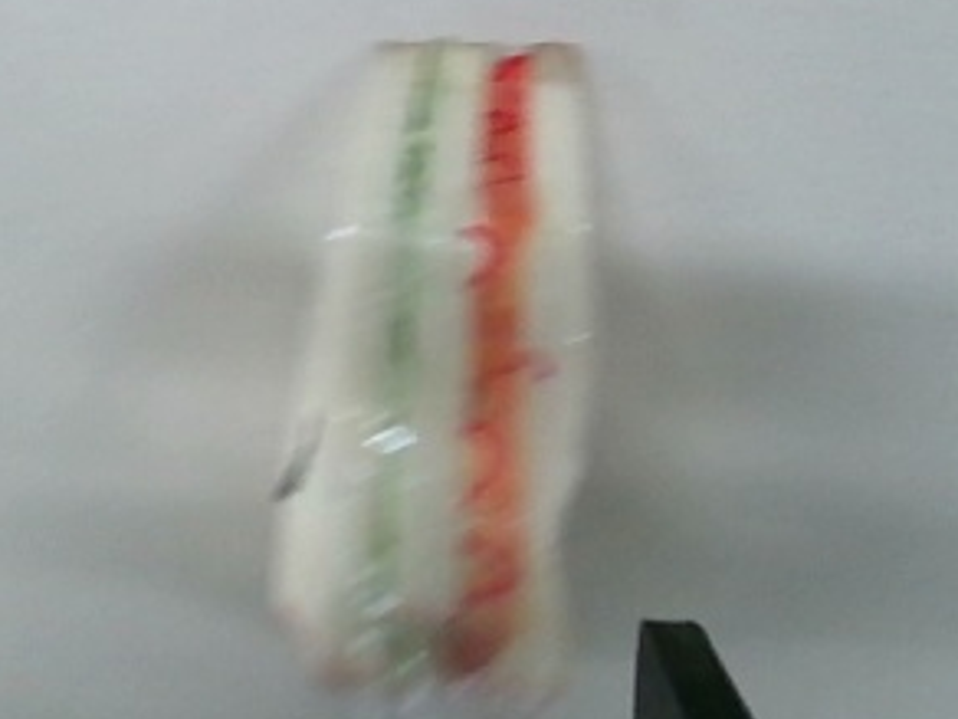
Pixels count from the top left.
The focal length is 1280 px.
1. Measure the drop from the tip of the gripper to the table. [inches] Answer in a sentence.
The tips are 6.0 in up.
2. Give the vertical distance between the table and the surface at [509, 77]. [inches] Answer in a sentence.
It's 0.7 in up.
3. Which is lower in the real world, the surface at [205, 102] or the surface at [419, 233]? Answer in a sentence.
It's the surface at [205, 102].
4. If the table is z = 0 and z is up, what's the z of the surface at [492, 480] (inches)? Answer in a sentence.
Its height is 2.1 in.
